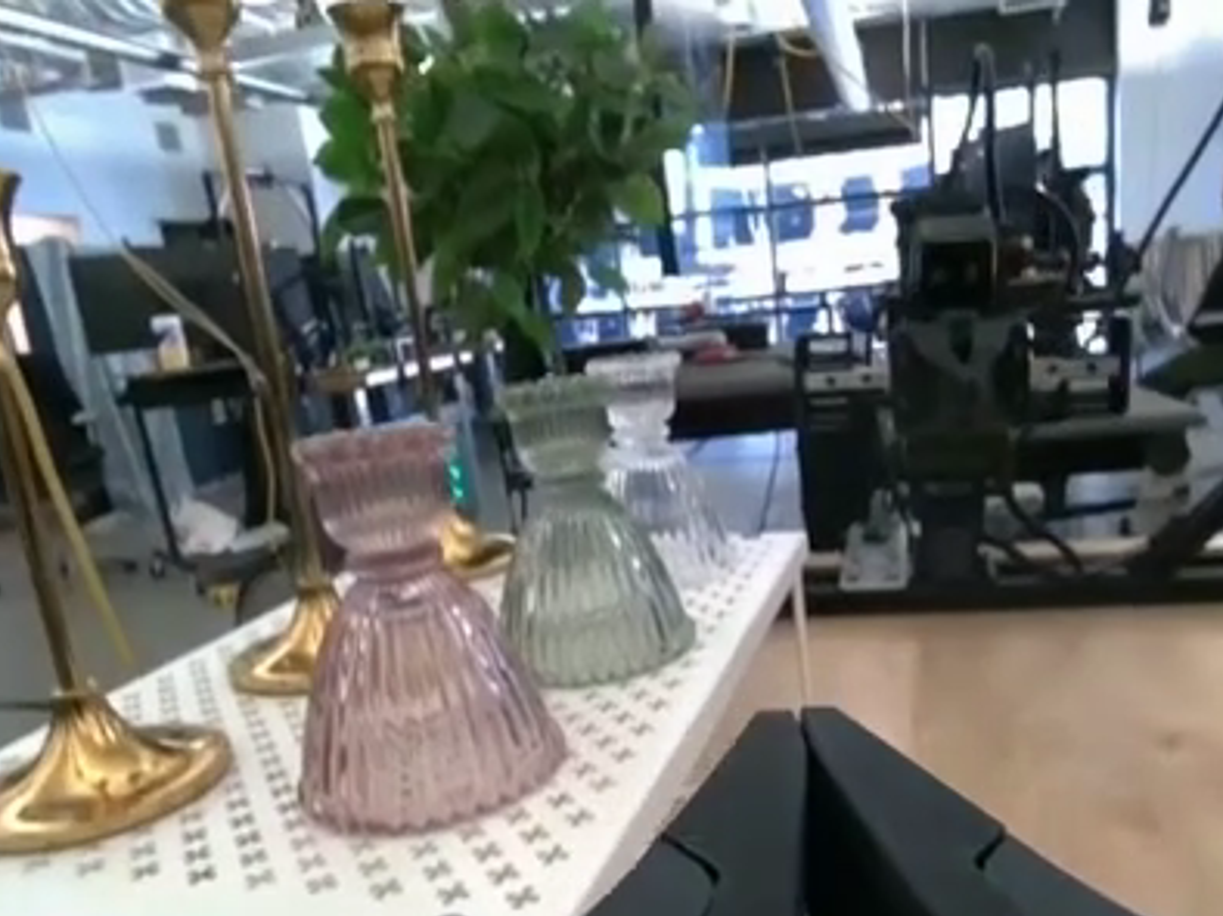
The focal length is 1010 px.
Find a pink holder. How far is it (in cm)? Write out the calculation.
Pixel: (408, 634)
Endpoints: (431, 423), (435, 827)
Size in pixels = sqrt((435 - 431)^2 + (827 - 423)^2) = 404 px
Actual size: about 9.5 cm
Distance = focal length * actual size / size in pixels = 1010 * 9.5 / 404 = 23.8 cm
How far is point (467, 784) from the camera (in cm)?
23.8
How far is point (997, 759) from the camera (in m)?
0.524
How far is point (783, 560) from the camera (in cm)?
42.9
